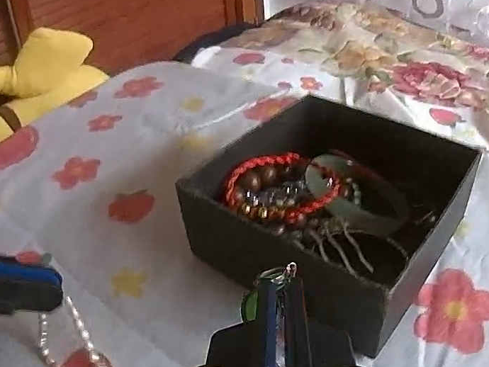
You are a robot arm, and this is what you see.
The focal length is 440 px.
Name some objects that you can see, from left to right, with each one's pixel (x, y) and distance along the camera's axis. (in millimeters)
- red braided bracelet: [293, 215], 241 mm
- green bangle: [357, 217], 243 mm
- black box: [437, 174], 261 mm

